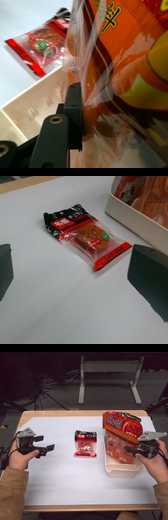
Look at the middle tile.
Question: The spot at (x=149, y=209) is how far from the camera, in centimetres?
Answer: 32.0 cm

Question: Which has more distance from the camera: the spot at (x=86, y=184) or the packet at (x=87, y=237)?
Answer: the spot at (x=86, y=184)

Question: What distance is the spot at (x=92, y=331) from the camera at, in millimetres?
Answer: 198 mm

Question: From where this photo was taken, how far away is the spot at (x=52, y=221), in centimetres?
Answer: 29.4 cm

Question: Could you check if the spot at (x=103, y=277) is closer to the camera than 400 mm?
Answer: yes

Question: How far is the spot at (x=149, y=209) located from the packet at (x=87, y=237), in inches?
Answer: 5.6 in

